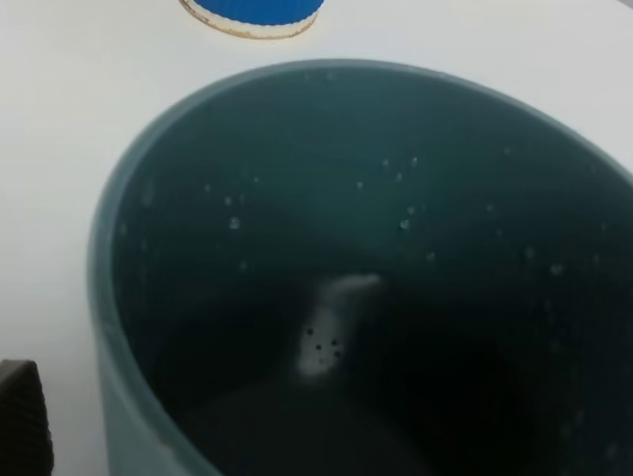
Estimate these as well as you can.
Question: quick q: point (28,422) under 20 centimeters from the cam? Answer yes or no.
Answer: Yes

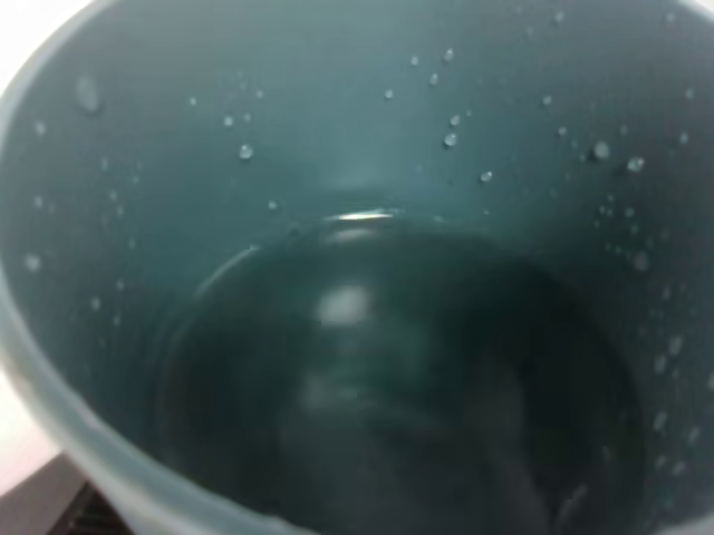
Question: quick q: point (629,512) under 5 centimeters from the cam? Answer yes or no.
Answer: No

